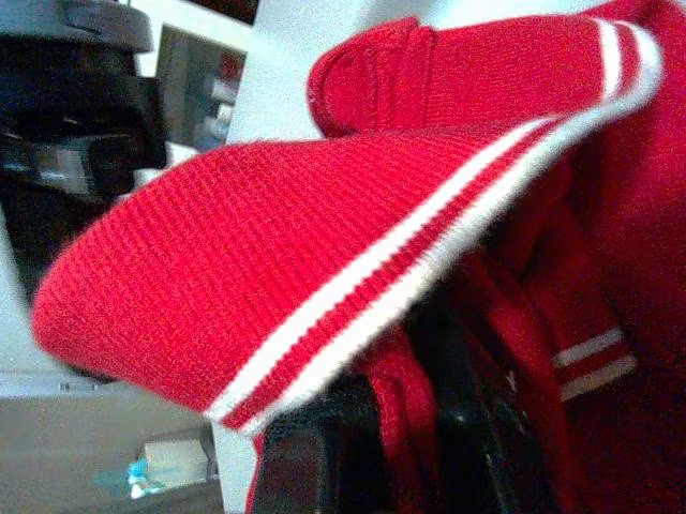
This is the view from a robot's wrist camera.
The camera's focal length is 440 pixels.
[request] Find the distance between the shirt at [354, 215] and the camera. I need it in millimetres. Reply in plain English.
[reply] I'd estimate 60 mm.
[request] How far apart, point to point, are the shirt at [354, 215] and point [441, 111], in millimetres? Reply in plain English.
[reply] 56 mm or so.
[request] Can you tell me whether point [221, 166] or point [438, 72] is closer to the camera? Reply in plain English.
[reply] Point [221, 166] is closer to the camera.
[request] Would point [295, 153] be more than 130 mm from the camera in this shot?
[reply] nope
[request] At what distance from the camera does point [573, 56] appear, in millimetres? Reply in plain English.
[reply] Around 78 mm.
